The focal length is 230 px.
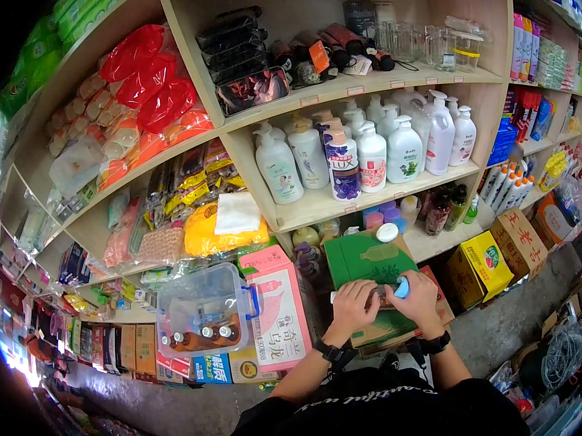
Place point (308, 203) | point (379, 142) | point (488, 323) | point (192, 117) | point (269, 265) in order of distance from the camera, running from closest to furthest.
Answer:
point (192, 117) < point (379, 142) < point (269, 265) < point (308, 203) < point (488, 323)

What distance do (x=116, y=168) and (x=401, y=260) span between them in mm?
795

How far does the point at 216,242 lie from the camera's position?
2.204 ft

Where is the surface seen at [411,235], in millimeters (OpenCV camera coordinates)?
(555, 85, 928)

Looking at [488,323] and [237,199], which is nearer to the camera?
[237,199]

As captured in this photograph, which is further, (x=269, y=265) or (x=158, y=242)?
(x=158, y=242)

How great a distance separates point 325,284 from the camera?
846mm

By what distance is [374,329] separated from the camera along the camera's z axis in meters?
0.458

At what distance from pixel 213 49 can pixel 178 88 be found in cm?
10.6

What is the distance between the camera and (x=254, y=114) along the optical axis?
411 mm

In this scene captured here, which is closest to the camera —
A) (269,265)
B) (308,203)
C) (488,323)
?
(269,265)

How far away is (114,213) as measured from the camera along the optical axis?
0.776 meters

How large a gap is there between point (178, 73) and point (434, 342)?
759 millimetres

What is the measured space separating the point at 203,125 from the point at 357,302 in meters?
0.492

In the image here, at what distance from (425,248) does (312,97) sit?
2.749 feet

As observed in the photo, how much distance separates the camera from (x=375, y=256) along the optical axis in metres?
0.558

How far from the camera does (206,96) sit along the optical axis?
371 millimetres

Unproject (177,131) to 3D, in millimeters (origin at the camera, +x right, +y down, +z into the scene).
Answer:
(-265, -193, 439)

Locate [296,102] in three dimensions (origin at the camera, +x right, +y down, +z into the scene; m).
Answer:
(0.006, -0.225, 0.398)

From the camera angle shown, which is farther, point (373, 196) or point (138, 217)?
point (138, 217)

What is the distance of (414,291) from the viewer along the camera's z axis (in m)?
0.392

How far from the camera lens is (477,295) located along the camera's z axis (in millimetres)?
688

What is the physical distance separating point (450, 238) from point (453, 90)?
67.2 cm
